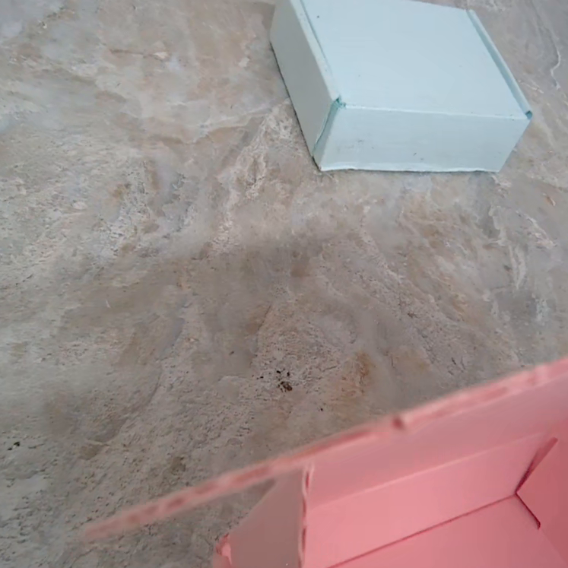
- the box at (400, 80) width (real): 17 cm.
